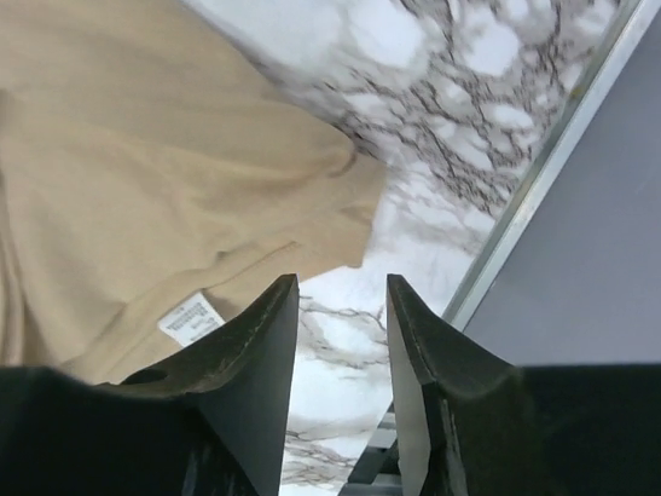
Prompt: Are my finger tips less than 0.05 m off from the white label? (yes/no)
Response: no

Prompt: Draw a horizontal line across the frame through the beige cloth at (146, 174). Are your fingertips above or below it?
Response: below

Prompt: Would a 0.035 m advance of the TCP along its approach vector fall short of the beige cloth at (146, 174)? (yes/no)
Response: yes

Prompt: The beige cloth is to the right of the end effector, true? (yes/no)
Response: no

